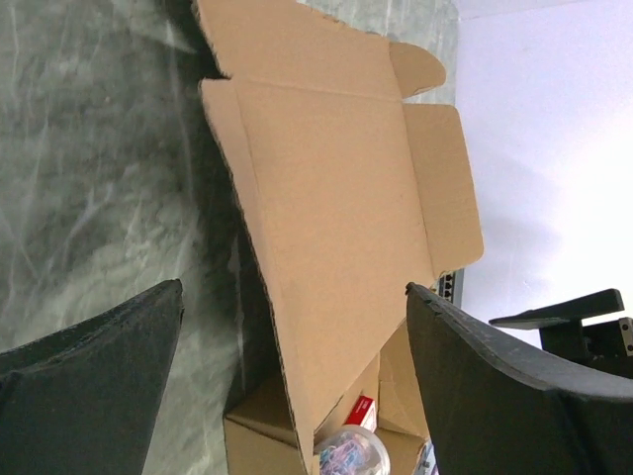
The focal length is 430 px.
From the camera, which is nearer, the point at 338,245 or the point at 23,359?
the point at 23,359

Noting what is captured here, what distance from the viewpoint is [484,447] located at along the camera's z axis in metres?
0.083

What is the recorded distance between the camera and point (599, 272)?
28.88 inches

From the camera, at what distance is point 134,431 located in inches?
4.22

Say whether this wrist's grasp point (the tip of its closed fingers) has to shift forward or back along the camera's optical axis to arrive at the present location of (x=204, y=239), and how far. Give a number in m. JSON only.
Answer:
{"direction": "forward", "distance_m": 0.073}

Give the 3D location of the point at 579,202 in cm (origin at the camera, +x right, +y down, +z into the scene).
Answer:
(44.8, -6.0, 72.9)

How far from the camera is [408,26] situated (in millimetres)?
483

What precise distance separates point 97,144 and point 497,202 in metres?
0.754

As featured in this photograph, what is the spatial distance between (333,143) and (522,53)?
2.025 feet

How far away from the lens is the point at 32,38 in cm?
14.0

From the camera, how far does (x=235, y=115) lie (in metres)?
0.176

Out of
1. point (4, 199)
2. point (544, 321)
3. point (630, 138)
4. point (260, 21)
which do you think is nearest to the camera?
point (4, 199)

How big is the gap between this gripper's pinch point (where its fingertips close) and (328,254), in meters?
0.108

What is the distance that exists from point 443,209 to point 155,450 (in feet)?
1.048

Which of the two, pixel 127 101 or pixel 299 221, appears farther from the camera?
pixel 299 221

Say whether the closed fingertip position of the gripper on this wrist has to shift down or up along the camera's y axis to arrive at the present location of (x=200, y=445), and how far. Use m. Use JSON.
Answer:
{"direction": "down", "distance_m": 0.096}

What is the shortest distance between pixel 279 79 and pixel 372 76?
0.143 meters

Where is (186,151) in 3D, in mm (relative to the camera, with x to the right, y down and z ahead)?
(-63, -41, 206)

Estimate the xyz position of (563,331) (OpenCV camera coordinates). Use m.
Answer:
(0.263, 0.100, 0.455)

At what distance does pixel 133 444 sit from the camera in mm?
107

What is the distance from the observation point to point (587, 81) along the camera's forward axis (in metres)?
0.692

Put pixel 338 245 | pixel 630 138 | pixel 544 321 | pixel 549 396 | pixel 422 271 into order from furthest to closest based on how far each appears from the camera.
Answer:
pixel 630 138, pixel 544 321, pixel 422 271, pixel 338 245, pixel 549 396

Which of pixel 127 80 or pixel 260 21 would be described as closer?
pixel 127 80

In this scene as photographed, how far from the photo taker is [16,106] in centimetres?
13.8

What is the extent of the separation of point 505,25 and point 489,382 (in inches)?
32.02

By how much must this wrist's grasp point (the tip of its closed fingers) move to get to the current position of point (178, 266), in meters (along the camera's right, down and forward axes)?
(-0.059, -0.004, 0.059)

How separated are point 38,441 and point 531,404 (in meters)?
0.080
